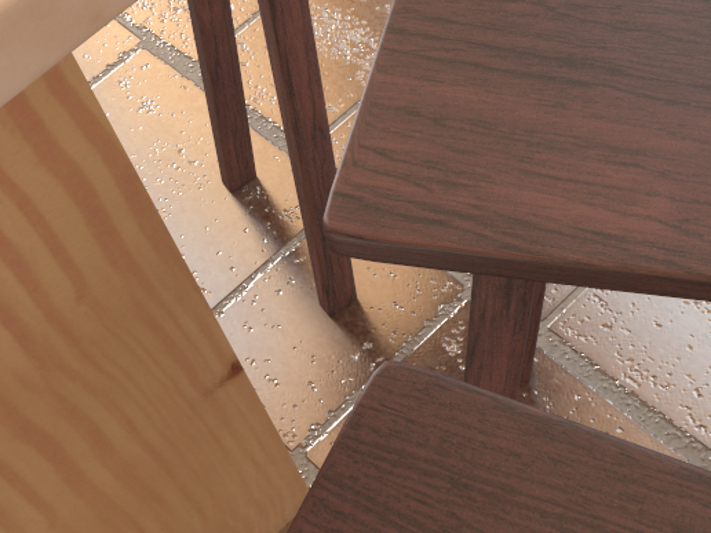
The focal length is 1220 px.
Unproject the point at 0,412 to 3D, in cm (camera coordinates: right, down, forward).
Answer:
(-33, 13, 112)

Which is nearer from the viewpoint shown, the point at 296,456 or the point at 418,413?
the point at 418,413

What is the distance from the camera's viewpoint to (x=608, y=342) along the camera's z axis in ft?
5.69

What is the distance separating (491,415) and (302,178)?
0.89 metres

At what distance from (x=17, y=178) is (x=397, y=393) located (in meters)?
0.38

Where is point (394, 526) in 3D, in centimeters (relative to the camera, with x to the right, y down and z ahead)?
(2, 16, 74)

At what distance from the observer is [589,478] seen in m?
0.73

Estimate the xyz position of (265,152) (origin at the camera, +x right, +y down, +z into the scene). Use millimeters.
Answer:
(-150, -190, 2041)

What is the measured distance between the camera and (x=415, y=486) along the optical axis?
2.45 feet

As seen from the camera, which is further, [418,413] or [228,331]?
[228,331]

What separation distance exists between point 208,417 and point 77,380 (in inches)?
9.2

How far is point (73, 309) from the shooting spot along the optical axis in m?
1.11

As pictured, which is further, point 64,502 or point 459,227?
point 64,502

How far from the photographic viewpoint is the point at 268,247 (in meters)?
1.93

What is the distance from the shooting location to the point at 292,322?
6.06ft

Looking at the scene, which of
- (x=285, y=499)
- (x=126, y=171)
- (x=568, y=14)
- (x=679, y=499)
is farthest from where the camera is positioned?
(x=285, y=499)

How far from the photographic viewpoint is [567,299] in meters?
1.78

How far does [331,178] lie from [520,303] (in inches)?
26.0

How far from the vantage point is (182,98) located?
2139 millimetres

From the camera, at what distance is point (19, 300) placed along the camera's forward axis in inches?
41.5

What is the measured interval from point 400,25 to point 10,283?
39 cm

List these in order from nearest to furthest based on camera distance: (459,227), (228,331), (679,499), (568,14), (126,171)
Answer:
1. (679,499)
2. (459,227)
3. (568,14)
4. (126,171)
5. (228,331)

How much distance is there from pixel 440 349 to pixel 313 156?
0.36 m
